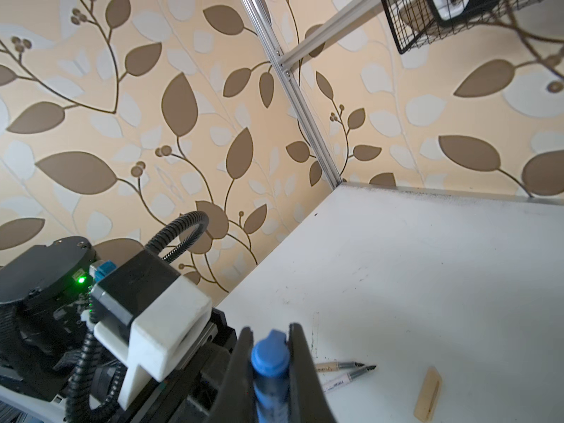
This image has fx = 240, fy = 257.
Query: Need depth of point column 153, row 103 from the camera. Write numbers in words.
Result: five hundred ninety-seven millimetres
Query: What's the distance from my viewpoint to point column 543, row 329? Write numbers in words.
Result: three hundred twelve millimetres
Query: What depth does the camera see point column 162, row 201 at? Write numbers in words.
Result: six hundred forty-three millimetres
